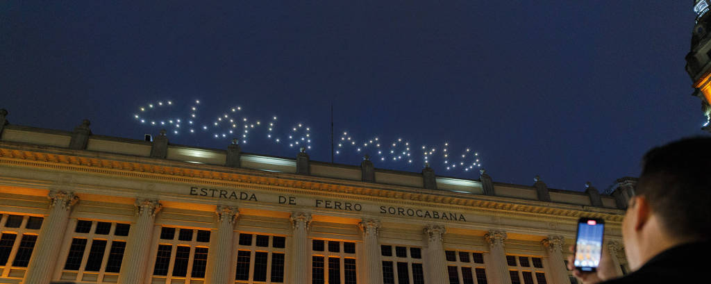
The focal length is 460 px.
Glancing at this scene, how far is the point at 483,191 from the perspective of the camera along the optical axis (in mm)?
32875

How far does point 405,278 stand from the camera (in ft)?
92.4

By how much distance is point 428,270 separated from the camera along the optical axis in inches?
1129

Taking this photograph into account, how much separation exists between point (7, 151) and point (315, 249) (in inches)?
675

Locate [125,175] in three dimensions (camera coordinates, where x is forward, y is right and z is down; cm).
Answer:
(2572, -1274, 184)

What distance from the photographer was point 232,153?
28.5 metres

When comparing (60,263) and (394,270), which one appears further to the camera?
(394,270)

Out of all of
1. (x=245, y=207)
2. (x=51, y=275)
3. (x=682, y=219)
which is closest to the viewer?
(x=682, y=219)

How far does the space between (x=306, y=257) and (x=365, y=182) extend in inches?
230

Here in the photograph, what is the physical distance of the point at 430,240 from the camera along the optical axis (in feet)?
95.9

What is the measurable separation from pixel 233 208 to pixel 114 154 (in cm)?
703

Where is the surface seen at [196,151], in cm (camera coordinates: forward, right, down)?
(2847, -972, 55)

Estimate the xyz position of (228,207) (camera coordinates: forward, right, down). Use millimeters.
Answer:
(26281, -7204, 3691)

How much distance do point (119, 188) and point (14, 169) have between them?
16.9 ft

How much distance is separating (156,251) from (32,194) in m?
7.08

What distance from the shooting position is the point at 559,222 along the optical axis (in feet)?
107

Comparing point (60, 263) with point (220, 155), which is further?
point (220, 155)

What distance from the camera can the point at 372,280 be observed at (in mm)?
26703

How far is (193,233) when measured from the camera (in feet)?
85.6

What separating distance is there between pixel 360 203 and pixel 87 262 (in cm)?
1512

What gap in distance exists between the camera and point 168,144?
27.8m

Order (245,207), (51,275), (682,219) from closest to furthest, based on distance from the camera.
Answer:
1. (682,219)
2. (51,275)
3. (245,207)

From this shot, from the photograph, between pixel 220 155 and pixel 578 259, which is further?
pixel 220 155
